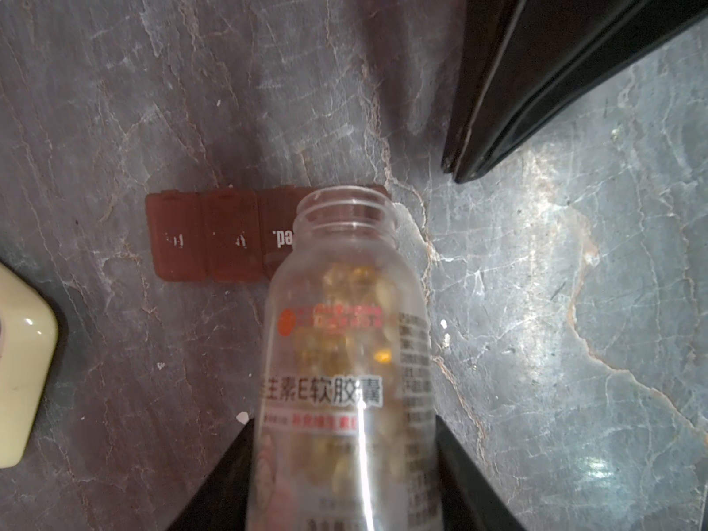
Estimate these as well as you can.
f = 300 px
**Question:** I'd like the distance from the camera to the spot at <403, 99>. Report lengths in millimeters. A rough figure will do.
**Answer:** 134

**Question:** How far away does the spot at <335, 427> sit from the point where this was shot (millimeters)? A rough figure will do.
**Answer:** 64

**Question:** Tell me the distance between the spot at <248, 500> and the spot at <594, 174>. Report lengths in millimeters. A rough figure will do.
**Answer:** 164

